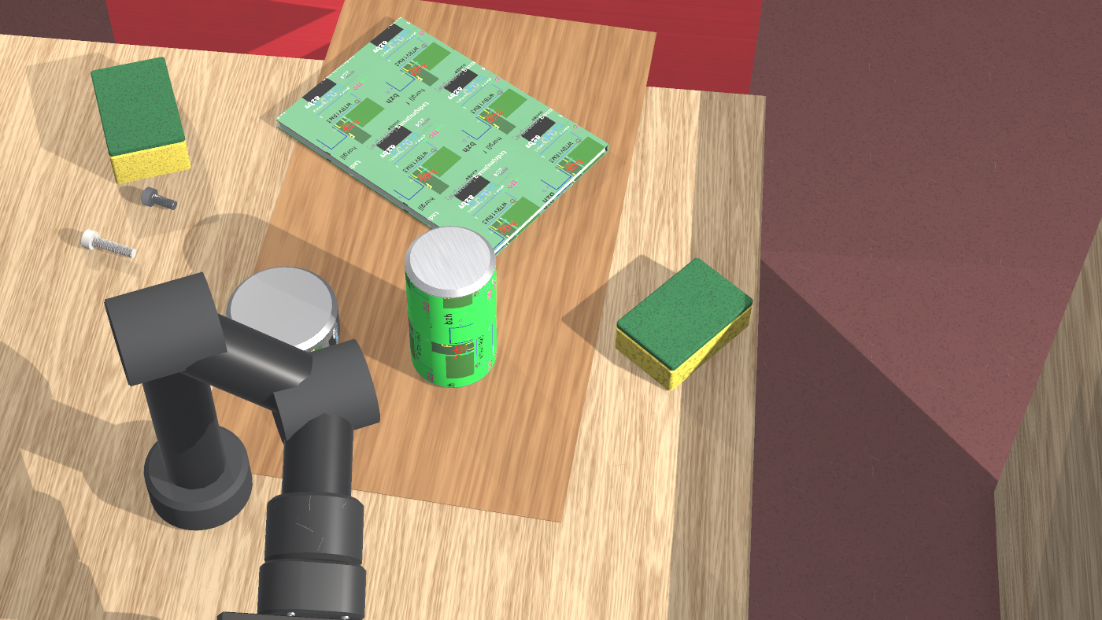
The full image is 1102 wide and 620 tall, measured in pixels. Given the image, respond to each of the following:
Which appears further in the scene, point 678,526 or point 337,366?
point 678,526

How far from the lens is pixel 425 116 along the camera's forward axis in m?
1.614

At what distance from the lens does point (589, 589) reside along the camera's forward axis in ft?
4.460

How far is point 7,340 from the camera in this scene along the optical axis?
1.480m

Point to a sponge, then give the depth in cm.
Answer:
(140, 119), 156.4 cm

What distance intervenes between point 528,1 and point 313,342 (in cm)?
71.1

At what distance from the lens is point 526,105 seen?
5.326 ft

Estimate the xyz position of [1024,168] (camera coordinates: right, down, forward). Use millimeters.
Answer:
(601, -179, 2428)

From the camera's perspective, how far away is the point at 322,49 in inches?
83.83

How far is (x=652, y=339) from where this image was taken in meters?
1.450

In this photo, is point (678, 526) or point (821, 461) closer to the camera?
point (678, 526)

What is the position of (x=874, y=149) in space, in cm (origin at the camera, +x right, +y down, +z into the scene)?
(41.2, -20.5, 244.3)

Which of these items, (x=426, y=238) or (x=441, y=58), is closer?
(x=426, y=238)

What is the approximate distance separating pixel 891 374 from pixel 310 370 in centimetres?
116.2

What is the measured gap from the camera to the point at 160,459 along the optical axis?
54.18 inches

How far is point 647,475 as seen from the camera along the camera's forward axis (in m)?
1.417

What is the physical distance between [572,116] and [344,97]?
195 millimetres

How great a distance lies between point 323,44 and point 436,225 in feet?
2.103
